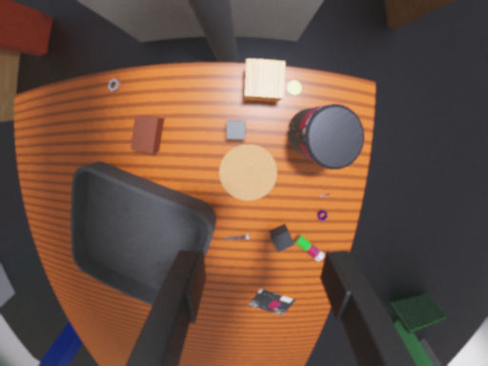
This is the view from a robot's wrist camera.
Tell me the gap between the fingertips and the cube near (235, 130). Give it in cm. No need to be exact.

My estimate: 22 cm.

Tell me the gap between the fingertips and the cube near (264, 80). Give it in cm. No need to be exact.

My estimate: 23 cm.

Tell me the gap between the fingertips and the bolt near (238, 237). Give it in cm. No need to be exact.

My estimate: 26 cm.

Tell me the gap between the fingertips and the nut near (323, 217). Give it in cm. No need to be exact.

My estimate: 27 cm.

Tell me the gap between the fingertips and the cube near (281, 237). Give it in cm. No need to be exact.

My estimate: 23 cm.

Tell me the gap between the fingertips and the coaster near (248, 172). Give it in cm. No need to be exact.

My estimate: 23 cm.

